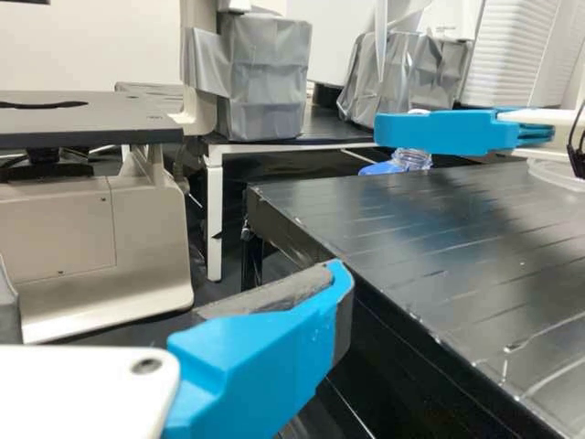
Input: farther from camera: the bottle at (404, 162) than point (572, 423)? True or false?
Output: true
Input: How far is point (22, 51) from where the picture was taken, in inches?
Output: 34.0 inches
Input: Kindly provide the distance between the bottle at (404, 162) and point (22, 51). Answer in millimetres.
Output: 895 millimetres
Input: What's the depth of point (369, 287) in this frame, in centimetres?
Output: 17.5 centimetres
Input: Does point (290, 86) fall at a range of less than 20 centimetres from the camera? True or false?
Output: false
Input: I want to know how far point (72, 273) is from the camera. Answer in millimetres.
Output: 342 millimetres
